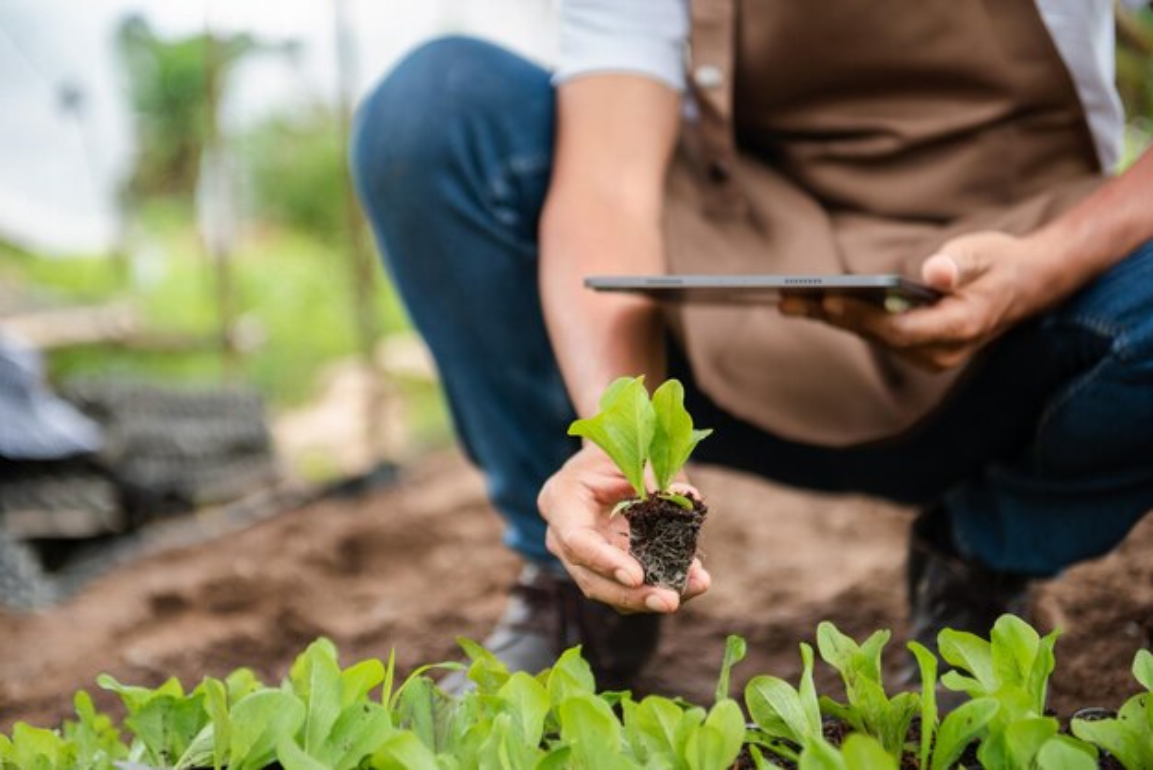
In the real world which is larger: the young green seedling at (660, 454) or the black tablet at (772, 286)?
the black tablet
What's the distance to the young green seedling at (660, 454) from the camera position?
about 41.3 in
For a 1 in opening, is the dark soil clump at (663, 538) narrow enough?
no
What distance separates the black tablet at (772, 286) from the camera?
about 46.6 in
